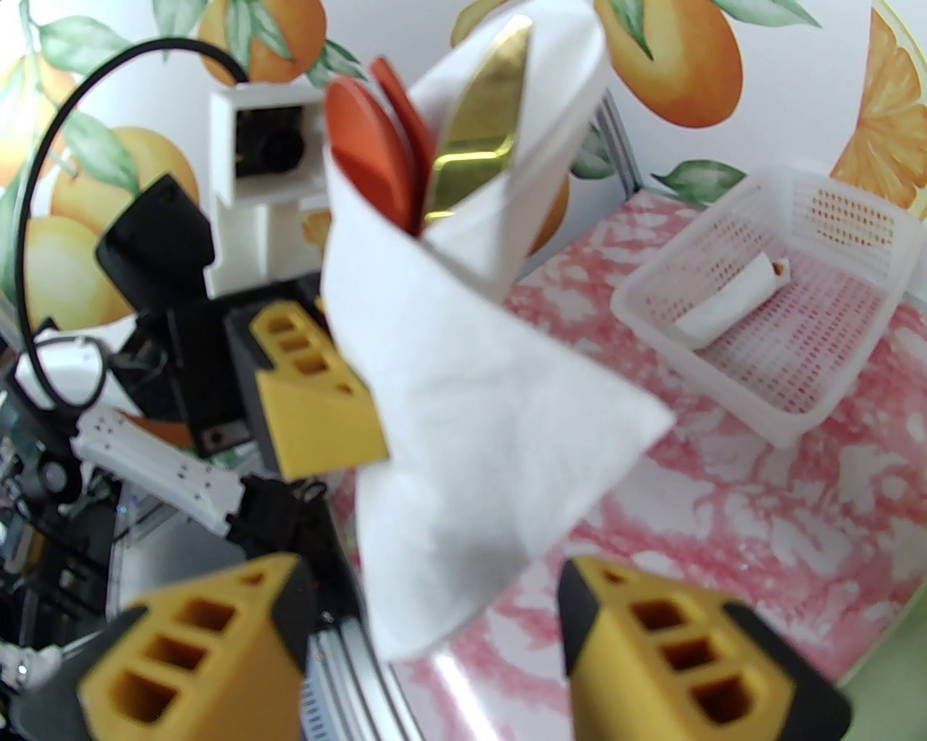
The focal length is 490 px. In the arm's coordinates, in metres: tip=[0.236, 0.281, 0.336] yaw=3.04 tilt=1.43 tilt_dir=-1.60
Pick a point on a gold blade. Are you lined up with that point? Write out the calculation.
Gold blade: pixel (478, 137)
Going straight down, the gripper lands at: (632, 714)
Offset right in the picture ≈ 0.040 m (as if seen from straight overhead; perspective puts the point's pixel left of the landing spot)
Offset up in the picture ≈ 0.050 m
Picture right, in the arm's axes = (cos(yaw), sin(yaw)) = (cos(3.04), sin(3.04)) = (-0.995, 0.101)
Picture up, in the arm's axes = (-sin(yaw), cos(yaw)) = (-0.101, -0.995)
Move = offset right × picture right + offset up × picture up = 0.040 × (-0.995, 0.101) + 0.050 × (-0.101, -0.995) = (-0.045, -0.046) m
Target = tip + move = (0.236, 0.281) + (-0.045, -0.046) = (0.191, 0.235) m
Length of the move = √((-0.045)² + (-0.046)²) = 0.064 m
Lined up (within 0.02 m)? 0.064 ≥ 0.02, so no
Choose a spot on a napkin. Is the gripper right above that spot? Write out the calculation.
Napkin: pixel (507, 430)
Going straight down, the gripper lands at: (632, 714)
Offset right in the picture ≈ 0.021 m (as if seen from straight overhead; perspective puts the point's pixel left of the landing spot)
Offset up in the picture ≈ 0.027 m
Picture right, in the arm's axes = (cos(yaw), sin(yaw)) = (cos(3.04), sin(3.04)) = (-0.995, 0.101)
Picture up, in the arm's axes = (-sin(yaw), cos(yaw)) = (-0.101, -0.995)
Move = offset right × picture right + offset up × picture up = 0.021 × (-0.995, 0.101) + 0.027 × (-0.101, -0.995) = (-0.024, -0.025) m
Target = tip + move = (0.236, 0.281) + (-0.024, -0.025) = (0.212, 0.256) m
Length of the move = √((-0.024)² + (-0.025)²) = 0.035 m
Lined up (within 0.02 m)? 0.035 ≥ 0.02, so no
